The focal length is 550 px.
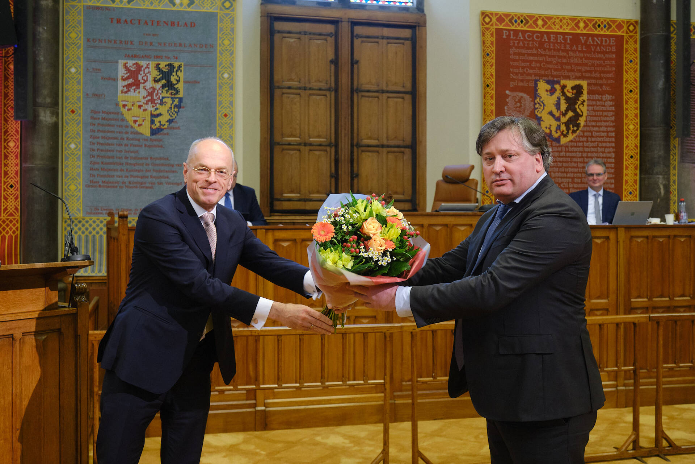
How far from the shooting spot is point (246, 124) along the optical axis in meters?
7.52

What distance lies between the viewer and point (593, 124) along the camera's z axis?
797 centimetres

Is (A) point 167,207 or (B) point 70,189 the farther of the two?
(B) point 70,189

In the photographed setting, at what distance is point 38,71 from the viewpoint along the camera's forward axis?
255 inches

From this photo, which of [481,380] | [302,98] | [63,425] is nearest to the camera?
[481,380]

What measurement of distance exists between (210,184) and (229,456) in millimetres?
2363

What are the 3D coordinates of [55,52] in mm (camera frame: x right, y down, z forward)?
(-3446, -2119, 6535)

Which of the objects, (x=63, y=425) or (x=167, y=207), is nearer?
(x=167, y=207)

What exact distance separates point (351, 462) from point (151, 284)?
2.18 metres

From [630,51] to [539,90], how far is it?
60.0 inches

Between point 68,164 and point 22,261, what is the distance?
50.6 inches

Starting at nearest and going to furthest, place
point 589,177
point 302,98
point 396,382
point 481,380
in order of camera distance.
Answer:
point 481,380, point 396,382, point 589,177, point 302,98

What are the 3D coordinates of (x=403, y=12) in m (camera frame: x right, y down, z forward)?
(0.79, -3.13, 7.91)

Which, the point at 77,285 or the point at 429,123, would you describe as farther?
the point at 429,123

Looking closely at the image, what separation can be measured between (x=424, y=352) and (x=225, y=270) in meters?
2.79

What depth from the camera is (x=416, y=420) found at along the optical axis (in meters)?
3.18

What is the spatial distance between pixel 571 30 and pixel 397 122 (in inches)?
110

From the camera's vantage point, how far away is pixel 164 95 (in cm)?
701

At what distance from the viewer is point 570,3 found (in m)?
7.94

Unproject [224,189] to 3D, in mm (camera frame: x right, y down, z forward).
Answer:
(-482, -165, 2170)

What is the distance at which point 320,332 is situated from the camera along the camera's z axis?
2.32 m

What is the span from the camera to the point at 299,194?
303 inches

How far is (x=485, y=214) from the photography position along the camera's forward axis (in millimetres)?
2230
